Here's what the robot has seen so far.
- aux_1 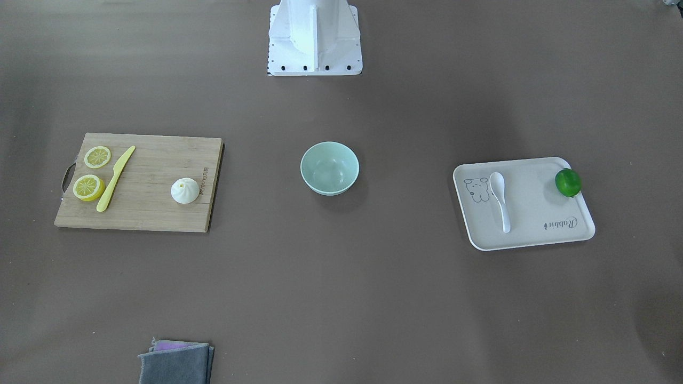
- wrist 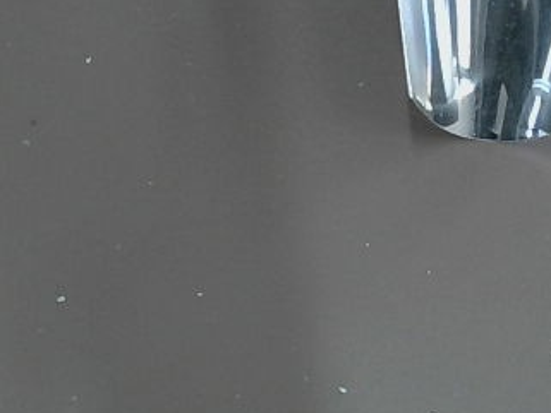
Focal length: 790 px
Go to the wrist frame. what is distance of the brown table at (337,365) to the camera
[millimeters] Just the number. 320
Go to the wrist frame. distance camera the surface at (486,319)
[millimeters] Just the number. 311
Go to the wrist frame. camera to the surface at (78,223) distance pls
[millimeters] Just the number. 332
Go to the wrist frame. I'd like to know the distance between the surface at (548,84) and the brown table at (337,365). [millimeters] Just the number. 138
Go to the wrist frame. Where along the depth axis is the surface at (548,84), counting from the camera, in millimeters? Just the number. 287
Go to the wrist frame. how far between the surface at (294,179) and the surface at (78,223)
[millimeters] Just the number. 89
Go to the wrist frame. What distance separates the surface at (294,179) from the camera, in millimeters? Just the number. 319
